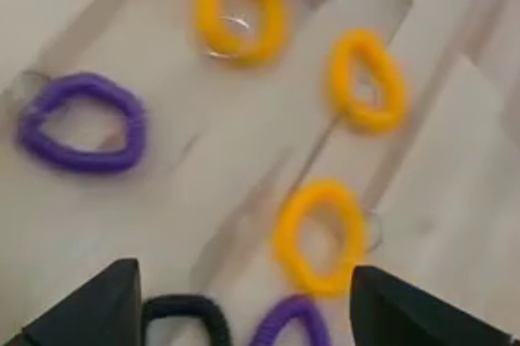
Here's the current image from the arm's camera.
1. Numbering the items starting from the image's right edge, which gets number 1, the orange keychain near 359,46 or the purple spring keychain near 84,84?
the orange keychain
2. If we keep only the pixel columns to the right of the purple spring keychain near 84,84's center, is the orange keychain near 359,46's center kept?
yes
